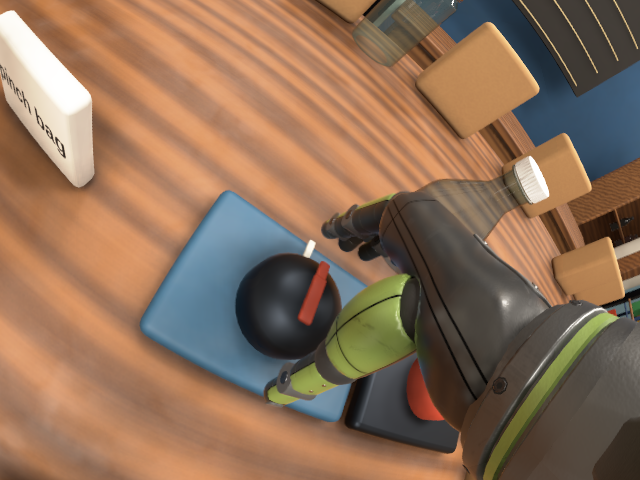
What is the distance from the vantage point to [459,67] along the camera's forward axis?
49.7 cm

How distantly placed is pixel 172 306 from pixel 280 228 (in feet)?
0.350

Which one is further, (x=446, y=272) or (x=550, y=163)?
(x=550, y=163)

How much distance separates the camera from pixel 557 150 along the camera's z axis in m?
0.573

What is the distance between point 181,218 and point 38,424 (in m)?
0.186

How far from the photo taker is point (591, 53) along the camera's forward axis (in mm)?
1321

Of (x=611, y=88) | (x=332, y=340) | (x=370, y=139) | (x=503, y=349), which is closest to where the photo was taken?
(x=503, y=349)

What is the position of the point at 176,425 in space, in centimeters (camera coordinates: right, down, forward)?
(-9.6, 12.4, 16.7)

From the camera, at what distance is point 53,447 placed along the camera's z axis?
11.2 cm

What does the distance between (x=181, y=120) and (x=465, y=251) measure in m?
0.258

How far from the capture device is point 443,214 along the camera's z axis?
0.374ft

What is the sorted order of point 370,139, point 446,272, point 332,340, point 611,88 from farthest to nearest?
1. point 611,88
2. point 370,139
3. point 332,340
4. point 446,272

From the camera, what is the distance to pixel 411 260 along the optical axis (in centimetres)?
10.3

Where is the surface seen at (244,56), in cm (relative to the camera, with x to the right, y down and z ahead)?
(-9.1, -22.2, 32.3)

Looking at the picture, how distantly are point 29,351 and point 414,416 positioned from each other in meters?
0.321

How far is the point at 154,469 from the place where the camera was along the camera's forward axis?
0.476 feet

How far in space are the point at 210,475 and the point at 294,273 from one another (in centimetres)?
15.9

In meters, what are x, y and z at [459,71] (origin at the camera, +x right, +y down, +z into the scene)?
(0.273, -0.330, 0.503)

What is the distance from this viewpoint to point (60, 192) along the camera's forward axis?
0.169m

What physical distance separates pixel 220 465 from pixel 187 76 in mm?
346

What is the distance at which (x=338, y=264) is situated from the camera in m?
0.295

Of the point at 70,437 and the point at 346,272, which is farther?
the point at 346,272

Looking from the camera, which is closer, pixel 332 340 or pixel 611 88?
pixel 332 340
